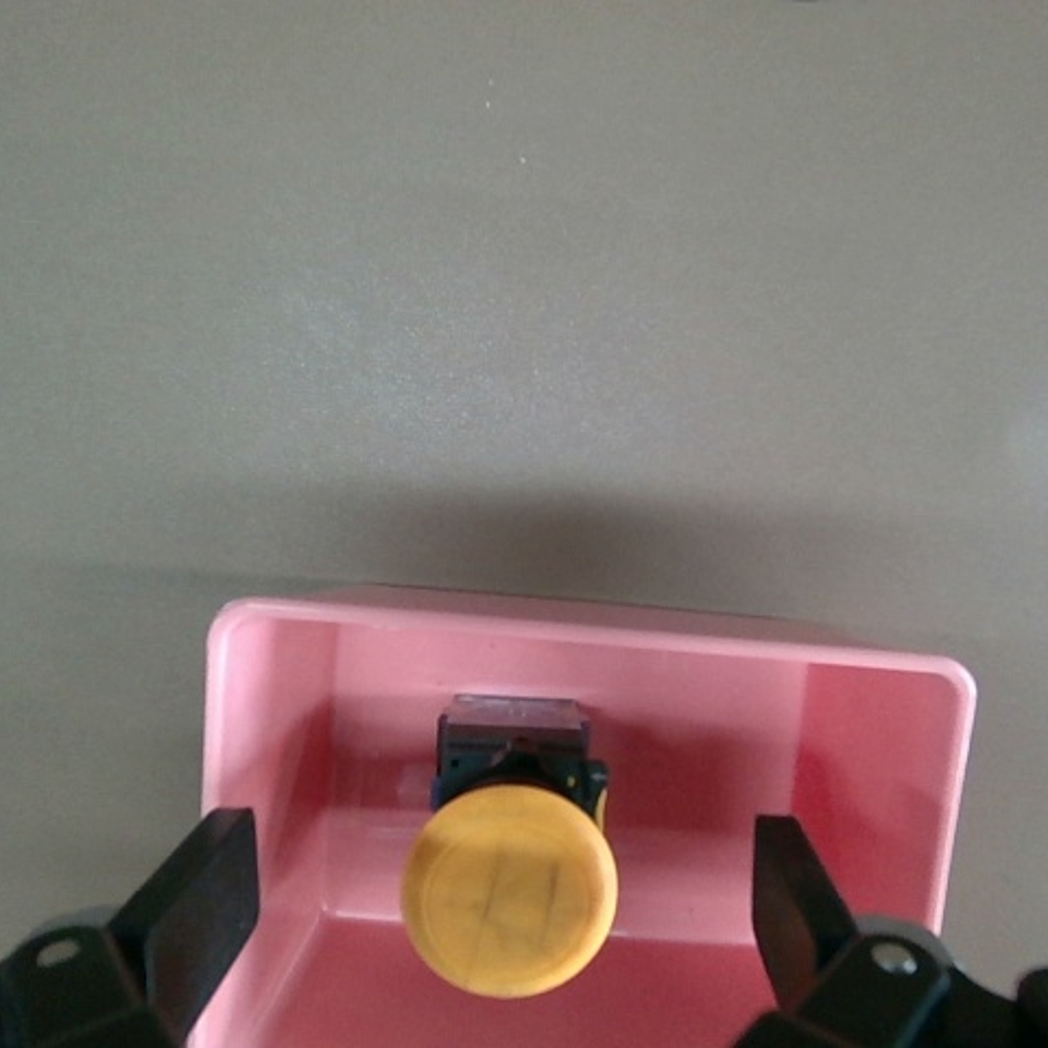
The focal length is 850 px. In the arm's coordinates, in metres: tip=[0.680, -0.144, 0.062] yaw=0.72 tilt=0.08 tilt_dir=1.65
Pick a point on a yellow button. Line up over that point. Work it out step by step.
Yellow button: pixel (509, 887)
Going straight down, the gripper lands at: (513, 834)
Offset right in the image ≈ -0.001 m
Offset up in the image ≈ -0.002 m
Image right, in the arm's axes = (cos(yaw), sin(yaw)) = (cos(0.72), sin(0.72)) = (0.752, 0.659)
Image up, in the arm's axes = (-sin(yaw), cos(yaw)) = (-0.659, 0.752)
Move = offset right × image right + offset up × image up = -0.001 × (0.752, 0.659) + (-0.002) × (-0.659, 0.752) = (0.001, -0.002) m
Goal = tip + move = (0.680, -0.144) + (0.001, -0.002) = (0.681, -0.146) m
Length of the move = √(0.001² + (-0.002)²) = 0.002 m
Lined up already (within 0.02 m)? 0.002 < 0.02, so yes
